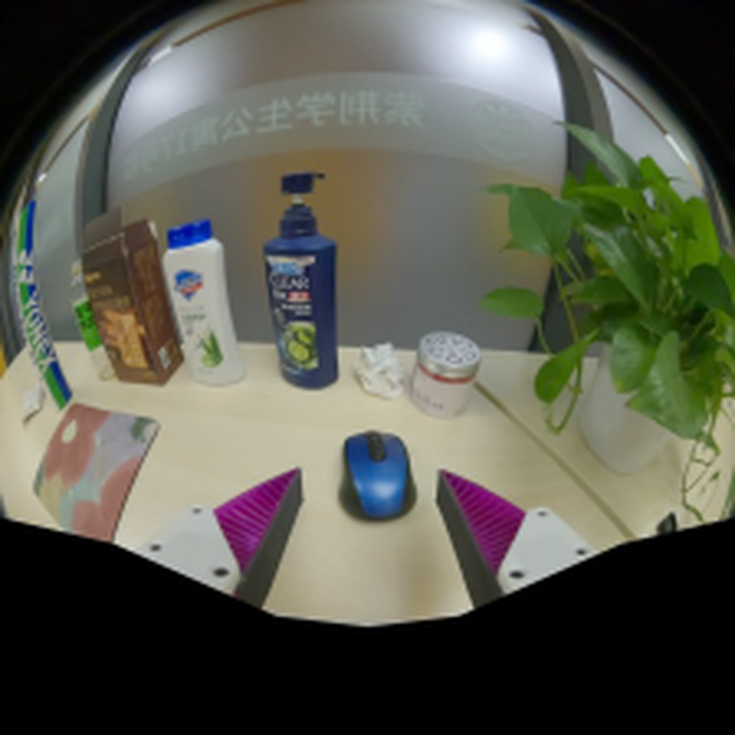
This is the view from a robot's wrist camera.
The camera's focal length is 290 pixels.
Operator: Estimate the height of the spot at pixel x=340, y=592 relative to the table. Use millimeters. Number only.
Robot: 0
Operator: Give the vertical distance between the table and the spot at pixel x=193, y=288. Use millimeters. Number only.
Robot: 133
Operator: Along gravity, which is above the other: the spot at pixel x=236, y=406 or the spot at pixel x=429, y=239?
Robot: spot at pixel x=429, y=239
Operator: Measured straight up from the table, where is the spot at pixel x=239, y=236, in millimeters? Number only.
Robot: 150
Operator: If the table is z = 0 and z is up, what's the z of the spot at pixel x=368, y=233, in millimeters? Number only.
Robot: 148
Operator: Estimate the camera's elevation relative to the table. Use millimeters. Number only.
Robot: 224
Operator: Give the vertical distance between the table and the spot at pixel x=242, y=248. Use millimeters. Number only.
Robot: 128
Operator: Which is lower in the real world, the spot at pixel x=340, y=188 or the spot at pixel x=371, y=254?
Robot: spot at pixel x=371, y=254
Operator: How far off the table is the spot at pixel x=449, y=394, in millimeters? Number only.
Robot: 36
